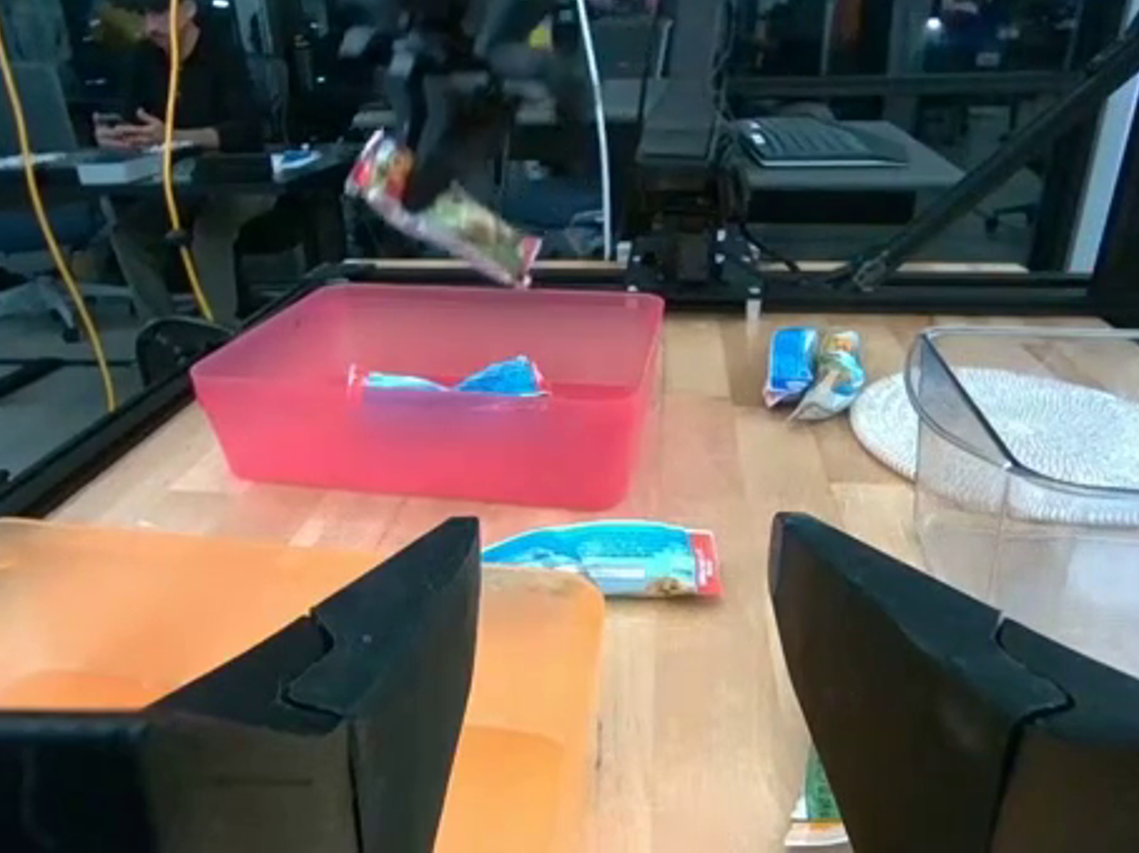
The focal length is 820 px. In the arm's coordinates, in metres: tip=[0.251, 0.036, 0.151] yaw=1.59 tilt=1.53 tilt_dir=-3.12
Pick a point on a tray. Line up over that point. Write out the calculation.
Tray: pixel (432, 440)
Going straight down, the gripper lands: below the image
Error right in the image ≈ -0.077 m
Error up in the image ≈ 0.309 m
Image right, in the arm's axes = (cos(yaw), sin(yaw)) = (cos(1.59), sin(1.59)) = (-0.019, 1.000)
Image up, in the arm's axes = (-sin(yaw), cos(yaw)) = (-1.000, -0.019)
Move = error right · image right + error up · image up = -0.077 · (-0.019, 1.000) + 0.309 · (-1.000, -0.019) = (-0.308, -0.083) m
New position = tip + move = (0.251, 0.036) + (-0.308, -0.083) = (-0.057, -0.047) m
Distance to move = √((-0.308)² + (-0.083)²) = 0.319 m
Lined up before moving (within 0.02 m)? 0.319 ≥ 0.02, so no
